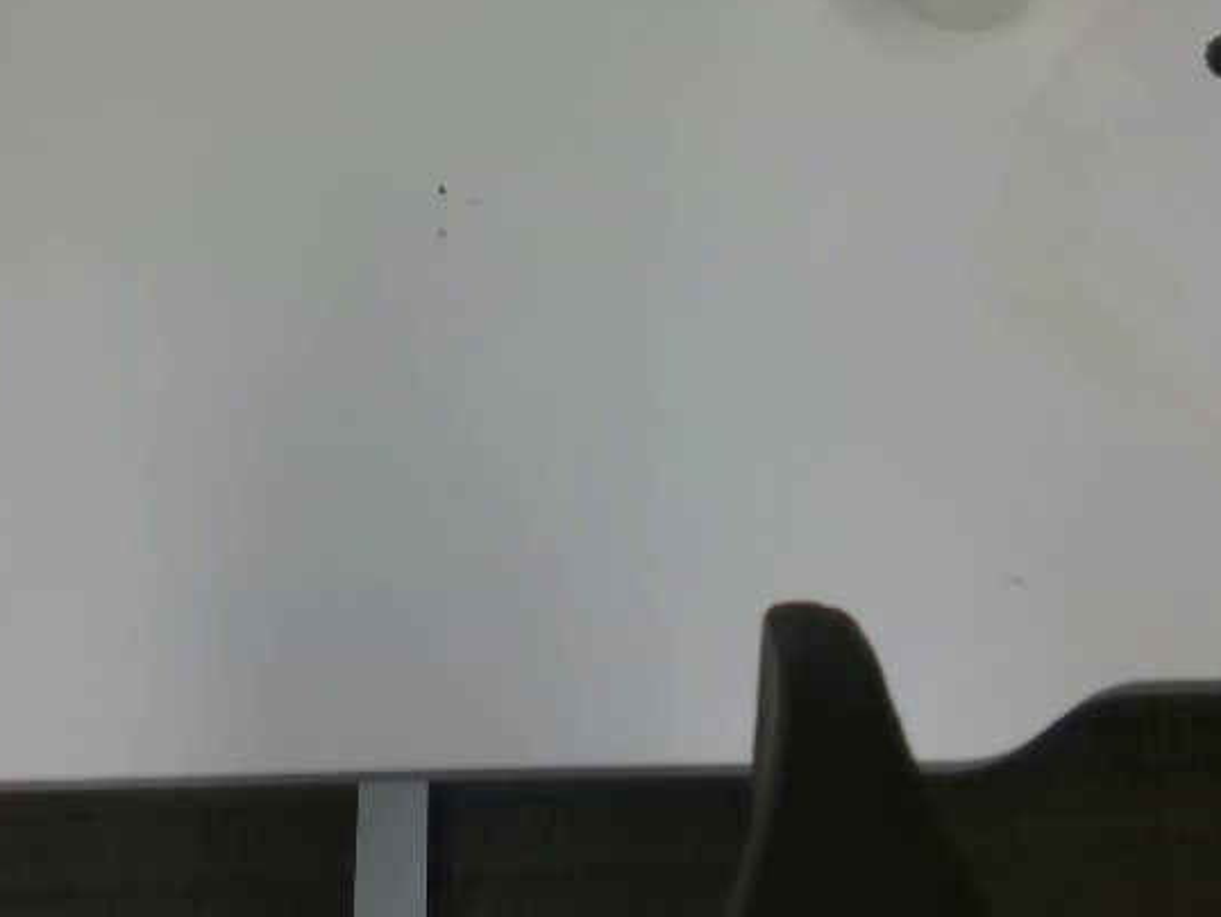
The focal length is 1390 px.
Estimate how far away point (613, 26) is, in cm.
60.0
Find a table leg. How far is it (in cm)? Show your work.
Location: (391, 854)
Opposite edges: (357, 848), (425, 848)
Apparent span = 425 - 357 = 68 px
Real span ≈ 5.8 cm
Distance from the camera = focal length * real span / apparent span = 1390 * 5.8 / 68 = 118.6 cm
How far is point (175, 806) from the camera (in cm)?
123.9
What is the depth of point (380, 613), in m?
0.49
